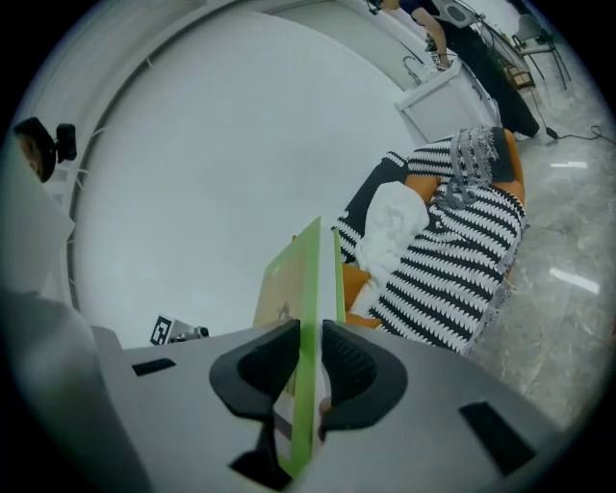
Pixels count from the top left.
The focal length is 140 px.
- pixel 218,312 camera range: 77.7 cm
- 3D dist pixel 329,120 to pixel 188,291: 134.8 cm
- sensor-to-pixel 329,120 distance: 70.2 cm
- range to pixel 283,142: 68.1 cm
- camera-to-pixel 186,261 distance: 68.8 cm
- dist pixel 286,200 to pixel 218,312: 80.4 cm
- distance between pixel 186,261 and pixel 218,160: 59.8 cm
